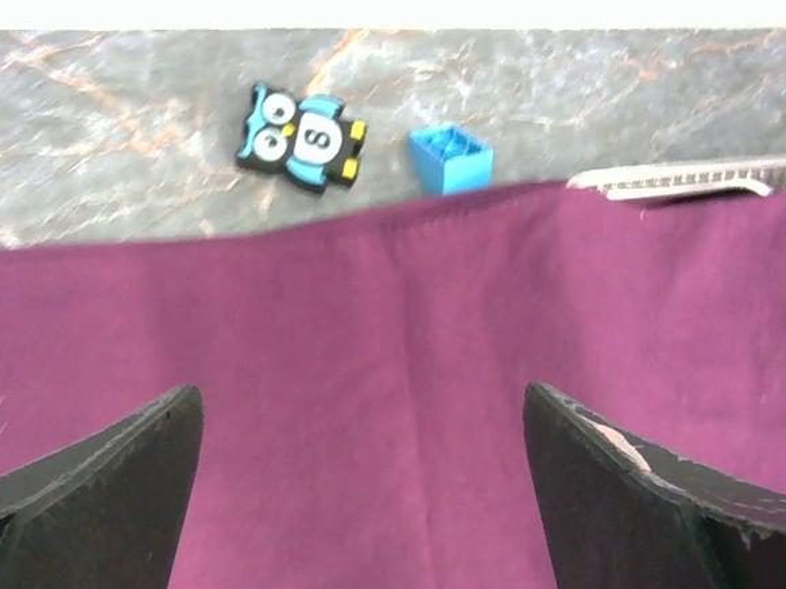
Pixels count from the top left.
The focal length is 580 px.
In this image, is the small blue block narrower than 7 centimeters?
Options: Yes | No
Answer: Yes
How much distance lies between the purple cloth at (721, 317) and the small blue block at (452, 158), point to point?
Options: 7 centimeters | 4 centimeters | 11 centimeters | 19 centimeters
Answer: 19 centimeters
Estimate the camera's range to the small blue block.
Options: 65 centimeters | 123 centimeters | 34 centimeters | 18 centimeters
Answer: 34 centimeters
